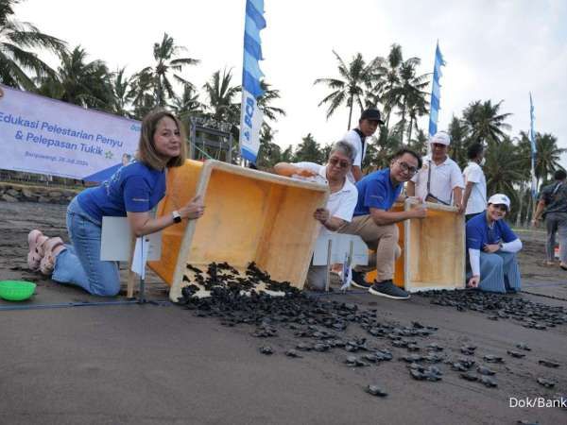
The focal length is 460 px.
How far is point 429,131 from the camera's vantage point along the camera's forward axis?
8.30 meters

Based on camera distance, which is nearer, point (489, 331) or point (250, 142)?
point (489, 331)

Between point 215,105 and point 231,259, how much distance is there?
100 ft

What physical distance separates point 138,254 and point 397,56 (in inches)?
1536

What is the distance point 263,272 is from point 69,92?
26.2 metres

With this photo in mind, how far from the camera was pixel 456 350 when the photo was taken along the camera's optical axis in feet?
9.33

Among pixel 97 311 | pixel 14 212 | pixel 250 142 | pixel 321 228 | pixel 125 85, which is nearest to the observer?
pixel 97 311

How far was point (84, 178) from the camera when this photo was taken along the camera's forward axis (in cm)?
1021

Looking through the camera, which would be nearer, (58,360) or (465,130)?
(58,360)

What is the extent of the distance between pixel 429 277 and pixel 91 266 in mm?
3928

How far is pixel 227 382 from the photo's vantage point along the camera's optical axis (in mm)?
1939

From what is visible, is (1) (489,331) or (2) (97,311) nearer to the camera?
(2) (97,311)

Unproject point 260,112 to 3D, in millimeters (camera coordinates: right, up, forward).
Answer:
(-279, 1205, 5561)

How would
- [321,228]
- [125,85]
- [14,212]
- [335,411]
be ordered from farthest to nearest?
[125,85] > [14,212] > [321,228] > [335,411]

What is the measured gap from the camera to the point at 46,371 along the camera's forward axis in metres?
1.83

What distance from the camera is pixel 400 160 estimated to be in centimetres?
439

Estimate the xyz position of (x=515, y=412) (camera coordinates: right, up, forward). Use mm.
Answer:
(977, -842, 1927)

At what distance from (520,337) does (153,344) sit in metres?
2.63

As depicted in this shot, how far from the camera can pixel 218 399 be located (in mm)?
1762

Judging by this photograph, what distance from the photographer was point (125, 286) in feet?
12.2

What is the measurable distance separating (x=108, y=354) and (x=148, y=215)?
45.7 inches

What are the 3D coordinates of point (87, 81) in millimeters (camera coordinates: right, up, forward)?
(-11635, 7767, 27407)

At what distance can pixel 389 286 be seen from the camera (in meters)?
4.53
